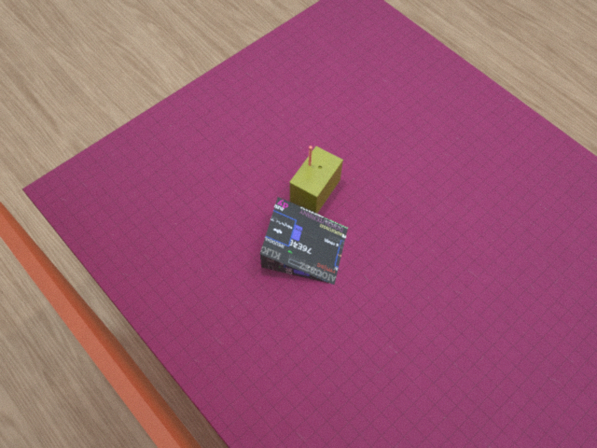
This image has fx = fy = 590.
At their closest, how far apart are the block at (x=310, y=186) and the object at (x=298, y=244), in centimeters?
1.0

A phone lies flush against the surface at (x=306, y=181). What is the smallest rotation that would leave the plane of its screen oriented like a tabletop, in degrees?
0

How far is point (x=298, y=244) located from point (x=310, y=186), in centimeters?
11.8

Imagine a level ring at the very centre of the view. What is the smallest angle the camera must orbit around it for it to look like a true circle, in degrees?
28

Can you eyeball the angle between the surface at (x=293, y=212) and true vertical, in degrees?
67

